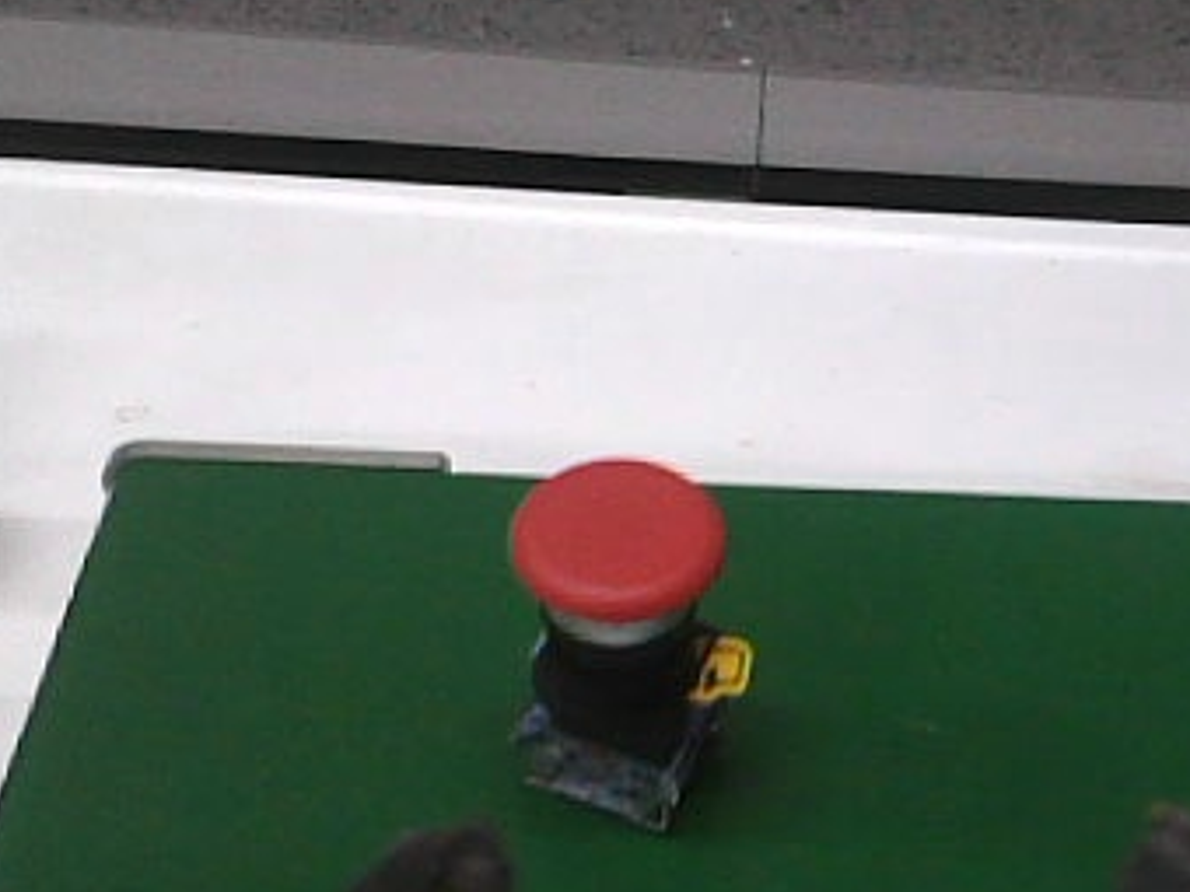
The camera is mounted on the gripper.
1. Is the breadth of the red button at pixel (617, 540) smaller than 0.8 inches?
Nope.
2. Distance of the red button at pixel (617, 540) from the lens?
31.4 centimeters.
